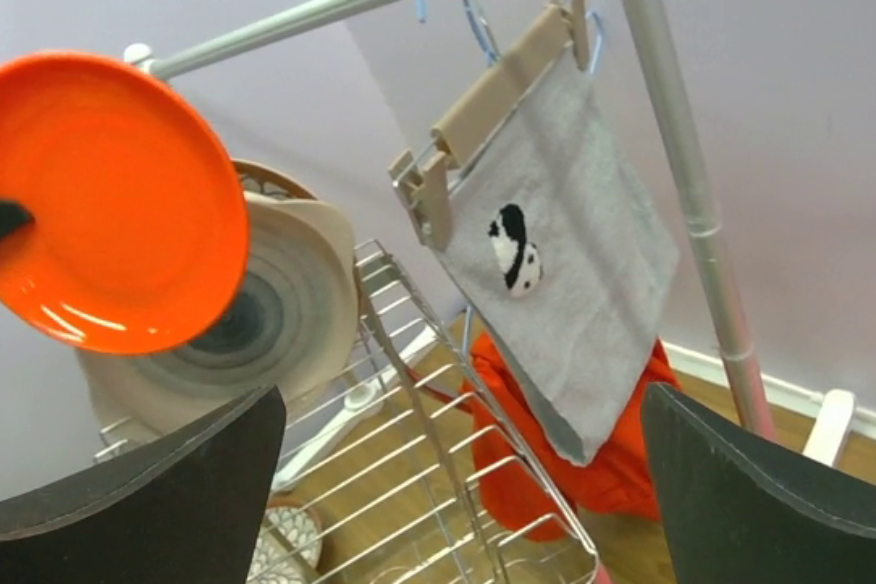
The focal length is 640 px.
What is the Euclidean distance from the gripper fingertips to the orange plate located at (130,258)? Report lengths in cm. 26.7 centimeters
